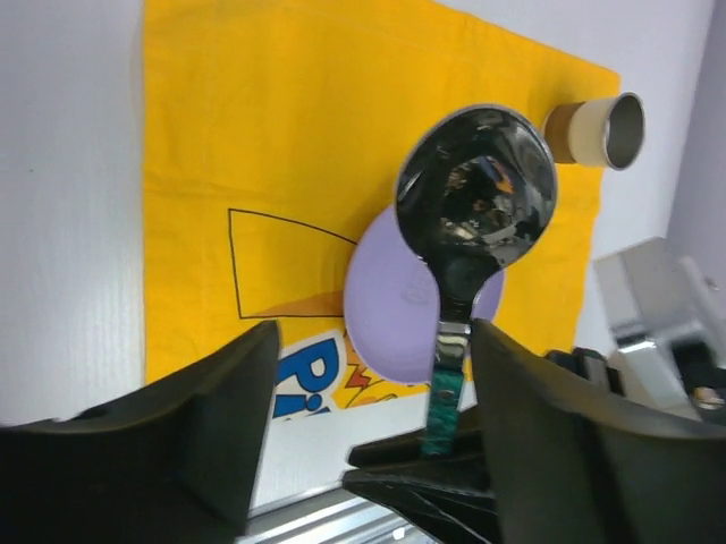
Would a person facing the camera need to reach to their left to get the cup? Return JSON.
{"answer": "yes"}
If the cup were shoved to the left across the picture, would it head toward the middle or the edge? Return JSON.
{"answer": "the middle"}
